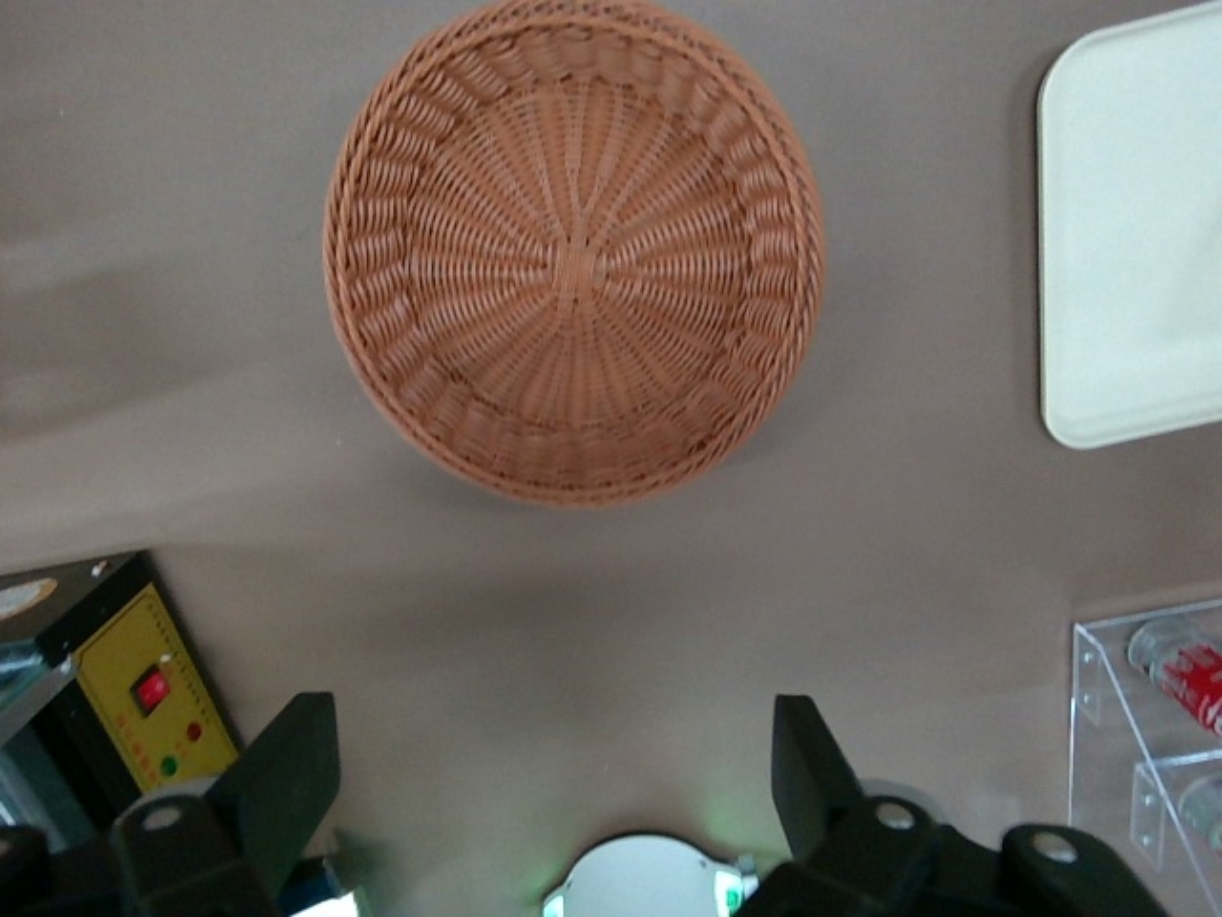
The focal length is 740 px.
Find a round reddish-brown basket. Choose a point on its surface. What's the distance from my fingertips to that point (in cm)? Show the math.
Where the fingertips would meet: pixel (561, 705), depth: about 16.3 cm
Round reddish-brown basket: pixel (575, 239), depth: about 46.3 cm
Forward = object depth - fingertip depth = 46.3 - 16.3 = 30.0 cm
Right of the fingertips: about -1.3 cm
Down from the fingertips: about -19.6 cm
Distance = sqrt(forward^2 + right^2 + down^2) = sqrt(30.0^2 + (-1.3)^2 + (-19.6)^2) = 35.9 cm
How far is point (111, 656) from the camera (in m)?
0.50
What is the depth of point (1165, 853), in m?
0.69
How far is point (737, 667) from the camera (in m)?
0.60
